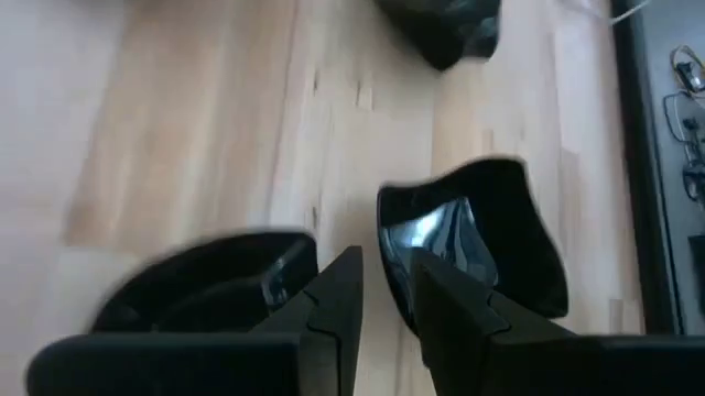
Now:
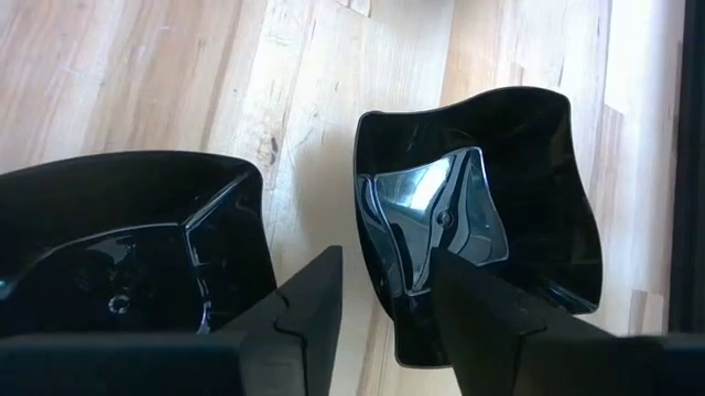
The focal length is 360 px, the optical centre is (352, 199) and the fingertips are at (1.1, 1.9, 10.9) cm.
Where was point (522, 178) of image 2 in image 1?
[499, 219]
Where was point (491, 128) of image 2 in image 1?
[471, 185]
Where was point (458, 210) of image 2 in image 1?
[455, 246]
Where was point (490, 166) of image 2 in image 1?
[475, 211]
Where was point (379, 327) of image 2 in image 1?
[405, 343]
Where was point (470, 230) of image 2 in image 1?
[468, 260]
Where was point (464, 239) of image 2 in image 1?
[464, 268]
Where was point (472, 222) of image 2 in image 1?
[468, 254]
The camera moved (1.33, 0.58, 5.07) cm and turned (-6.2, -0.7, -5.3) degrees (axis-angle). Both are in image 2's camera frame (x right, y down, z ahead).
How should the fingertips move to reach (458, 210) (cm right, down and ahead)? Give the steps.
Same point in image 1: (455, 246)
Lens distortion: small
With the camera's turn undone = (455, 246) rotated by (6.2, 0.7, 5.3) degrees = (456, 216)
Disparity in y = 216 - 210 = 6 px, too small to triangulate
Estimated depth ≈ 13.1 cm
Right of the camera = (x - centre x) * depth / focal length = (458 - 352) * 13.1 / 360 = 3.9 cm
Down from the camera = (y - centre y) * depth / focal length = (210 - 199) * 13.1 / 360 = 0.4 cm
Offset = (right, down, depth) - fingertips = (3.9, 0.4, 13.1) - (1.1, 1.9, 10.9) = (2.8, -1.5, 2.2) cm
Would closing now pinch that exact spot? no
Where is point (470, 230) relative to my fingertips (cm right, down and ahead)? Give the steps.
Same point in image 1: (468, 260)
Lens distortion: small
With the camera's turn undone = (468, 260) rotated by (6.2, 0.7, 5.3) degrees = (467, 231)
Disparity in x = 467 - 470 = -3 px, too small to triangulate
Estimated depth ≈ 13.1 cm
Right of the camera = (x - centre x) * depth / focal length = (470 - 352) * 13.1 / 360 = 4.3 cm
Down from the camera = (y - centre y) * depth / focal length = (230 - 199) * 13.1 / 360 = 1.1 cm
Offset = (right, down, depth) - fingertips = (4.3, 1.1, 13.1) - (1.1, 1.9, 10.9) = (3.2, -0.8, 2.2) cm
Would closing now pinch that exact spot? no
